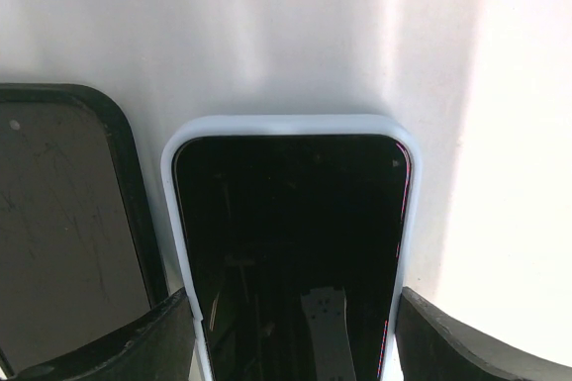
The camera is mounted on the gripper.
Question: to reach the dark phone @ (54, 227) do the jaws go right?
Answer: No

Question: Tell me how much farther the gripper must advance to line up with the light blue case @ (292, 125). Measure in inches.
Answer: 0.4 inches

Question: Gripper aimed at the light blue case @ (292, 125), within 2 inches?
Answer: No

